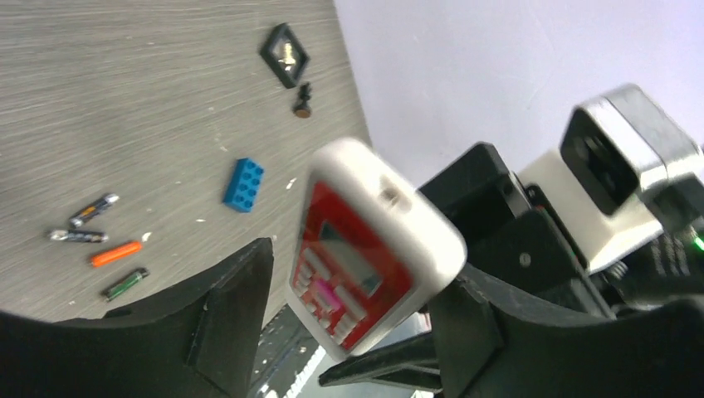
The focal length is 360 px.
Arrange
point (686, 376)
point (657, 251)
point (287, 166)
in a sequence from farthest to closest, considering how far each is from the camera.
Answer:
point (287, 166)
point (657, 251)
point (686, 376)

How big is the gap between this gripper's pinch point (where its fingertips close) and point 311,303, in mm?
35

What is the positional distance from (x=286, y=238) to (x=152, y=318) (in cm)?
48.2

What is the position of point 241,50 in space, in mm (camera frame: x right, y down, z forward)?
(-151, -204, 487)

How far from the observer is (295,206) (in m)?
0.564

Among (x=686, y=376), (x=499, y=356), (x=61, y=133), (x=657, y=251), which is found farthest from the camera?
(x=61, y=133)

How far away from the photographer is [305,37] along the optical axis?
610 mm

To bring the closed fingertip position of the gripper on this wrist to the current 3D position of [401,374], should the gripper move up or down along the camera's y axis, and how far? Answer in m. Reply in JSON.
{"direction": "down", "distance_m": 0.073}

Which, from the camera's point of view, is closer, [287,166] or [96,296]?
[96,296]

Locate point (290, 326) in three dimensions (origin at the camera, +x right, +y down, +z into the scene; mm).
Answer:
(-93, 189, 535)

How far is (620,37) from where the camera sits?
1.806 feet

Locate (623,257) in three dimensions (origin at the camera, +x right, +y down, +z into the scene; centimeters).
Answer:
(15.1, 3.2, 19.8)

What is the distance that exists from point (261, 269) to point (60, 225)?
27.7cm

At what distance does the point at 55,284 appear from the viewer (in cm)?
29.8

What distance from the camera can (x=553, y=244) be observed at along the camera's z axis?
0.163 m

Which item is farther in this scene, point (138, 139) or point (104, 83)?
point (138, 139)

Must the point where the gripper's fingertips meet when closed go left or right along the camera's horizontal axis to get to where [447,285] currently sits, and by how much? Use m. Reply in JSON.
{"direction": "right", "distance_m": 0.030}

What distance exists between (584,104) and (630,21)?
561mm

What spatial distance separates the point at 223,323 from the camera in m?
0.093

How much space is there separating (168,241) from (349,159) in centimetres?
34.8

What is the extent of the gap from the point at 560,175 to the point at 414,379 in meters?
0.129

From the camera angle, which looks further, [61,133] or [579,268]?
[61,133]

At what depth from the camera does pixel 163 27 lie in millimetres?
393

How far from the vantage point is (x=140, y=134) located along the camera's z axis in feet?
1.200

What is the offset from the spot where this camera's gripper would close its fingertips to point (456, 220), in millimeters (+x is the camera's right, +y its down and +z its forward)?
(64, -7, 58)

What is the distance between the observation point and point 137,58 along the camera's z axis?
0.367 meters

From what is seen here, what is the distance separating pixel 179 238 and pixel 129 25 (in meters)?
0.226
